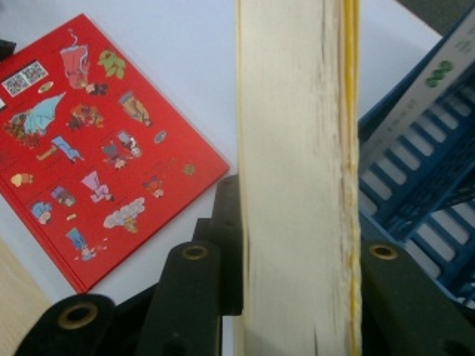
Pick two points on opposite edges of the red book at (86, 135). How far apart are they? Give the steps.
True size ≈ 17.4 cm
Edges: (7, 199), (151, 85)
Size in pixels = √((151 - 7)² + (199 - 85)²) = 184 px
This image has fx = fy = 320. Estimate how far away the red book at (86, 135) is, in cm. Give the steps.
Distance = focal length · true size / size in pixels = 320 · 17.4 / 184 = 30.3 cm
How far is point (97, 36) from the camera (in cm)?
34.7
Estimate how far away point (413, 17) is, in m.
0.39
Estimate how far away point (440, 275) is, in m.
0.30
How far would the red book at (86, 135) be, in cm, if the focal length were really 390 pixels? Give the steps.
Distance = focal length · true size / size in pixels = 390 · 17.4 / 184 = 36.9 cm
